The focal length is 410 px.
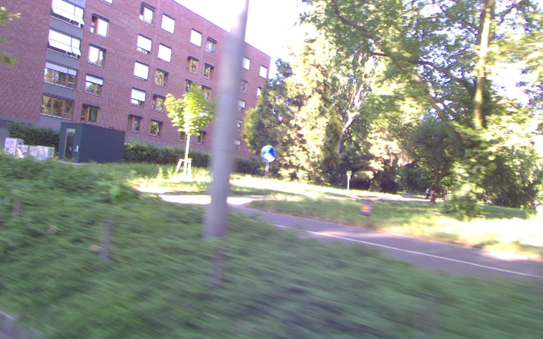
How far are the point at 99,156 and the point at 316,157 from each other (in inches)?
779

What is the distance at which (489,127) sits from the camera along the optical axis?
2225 centimetres

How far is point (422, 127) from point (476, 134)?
676 inches

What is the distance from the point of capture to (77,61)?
4248 cm

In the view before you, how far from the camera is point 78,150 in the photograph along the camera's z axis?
30.5 meters

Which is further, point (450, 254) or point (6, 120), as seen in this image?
point (6, 120)

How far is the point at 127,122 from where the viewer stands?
48.3m

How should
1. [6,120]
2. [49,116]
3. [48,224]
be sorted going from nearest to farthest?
[48,224] < [6,120] < [49,116]

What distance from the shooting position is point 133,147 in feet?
130

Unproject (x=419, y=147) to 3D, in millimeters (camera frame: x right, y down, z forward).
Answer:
(15153, -2116, 41877)

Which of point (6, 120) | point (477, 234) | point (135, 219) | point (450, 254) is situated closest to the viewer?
point (135, 219)

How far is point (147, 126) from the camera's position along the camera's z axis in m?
50.6

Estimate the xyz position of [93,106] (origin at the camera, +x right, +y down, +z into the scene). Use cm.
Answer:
(-1881, -639, 4430)

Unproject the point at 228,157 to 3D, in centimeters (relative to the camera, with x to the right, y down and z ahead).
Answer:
(-52, -14, 501)

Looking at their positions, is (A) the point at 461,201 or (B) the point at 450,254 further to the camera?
(A) the point at 461,201

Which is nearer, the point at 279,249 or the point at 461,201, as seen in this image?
the point at 279,249

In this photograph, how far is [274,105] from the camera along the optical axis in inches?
1582

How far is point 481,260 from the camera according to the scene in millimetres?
9050

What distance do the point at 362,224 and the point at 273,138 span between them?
28.8 metres

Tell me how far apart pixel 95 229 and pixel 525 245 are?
11.3 m

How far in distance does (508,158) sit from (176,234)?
35.6 m

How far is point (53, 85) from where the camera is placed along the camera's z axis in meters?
40.7

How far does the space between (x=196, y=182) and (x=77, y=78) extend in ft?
94.7
